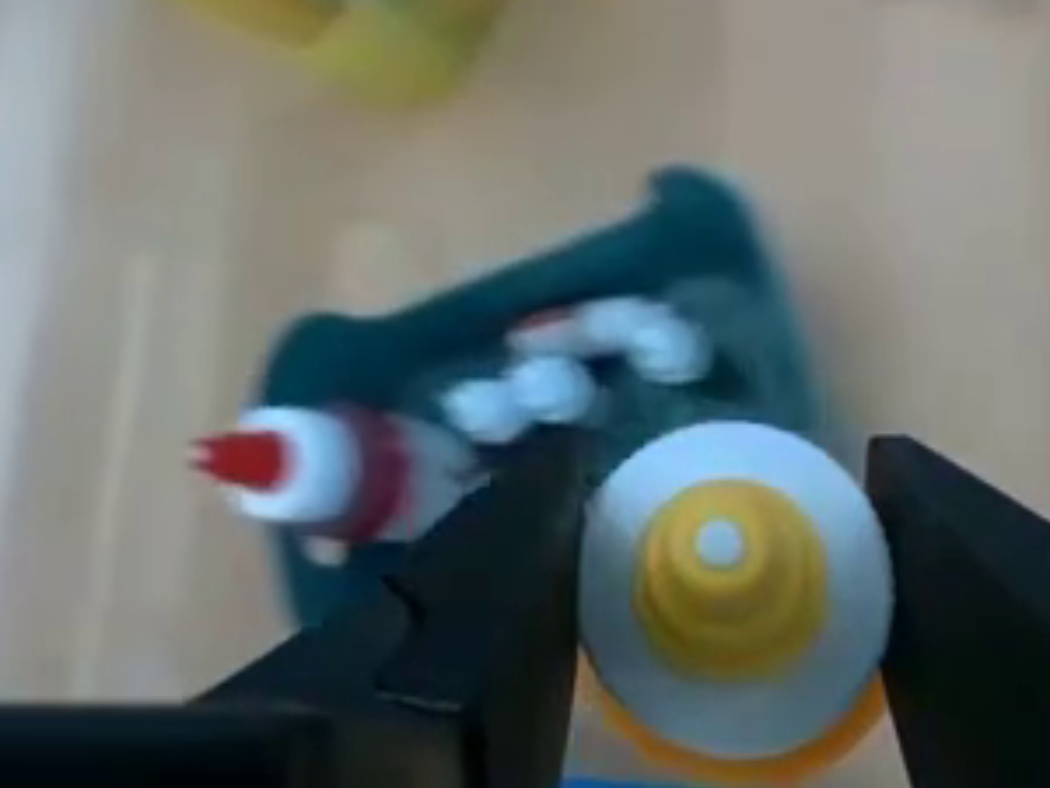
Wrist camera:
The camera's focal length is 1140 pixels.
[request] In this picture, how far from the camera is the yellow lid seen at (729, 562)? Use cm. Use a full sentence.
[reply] The camera sees the yellow lid seen at (729, 562) at a depth of 8.6 cm.
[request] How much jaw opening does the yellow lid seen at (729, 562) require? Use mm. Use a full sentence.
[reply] The estimated width of the yellow lid seen at (729, 562) is 14 mm.
